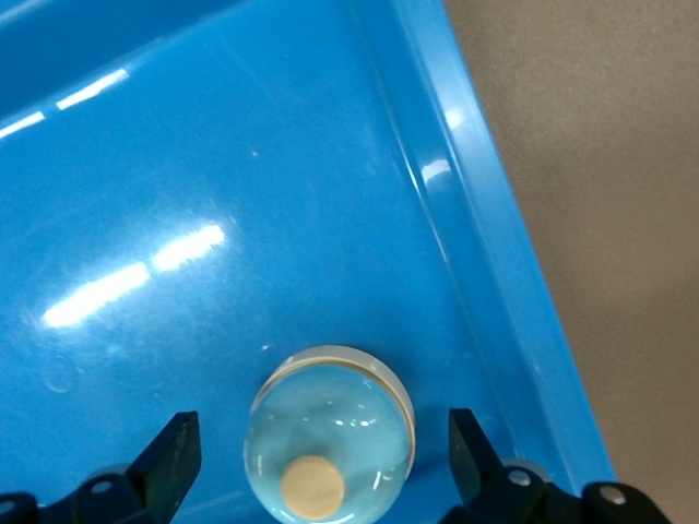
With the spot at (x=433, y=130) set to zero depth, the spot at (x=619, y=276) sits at 23 mm.
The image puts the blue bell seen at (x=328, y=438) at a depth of 130 mm.
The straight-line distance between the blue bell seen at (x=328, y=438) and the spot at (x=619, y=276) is 119 mm.
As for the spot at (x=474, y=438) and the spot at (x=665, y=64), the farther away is the spot at (x=665, y=64).
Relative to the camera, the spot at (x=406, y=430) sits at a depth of 143 mm.
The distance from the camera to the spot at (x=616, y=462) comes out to 160 mm.
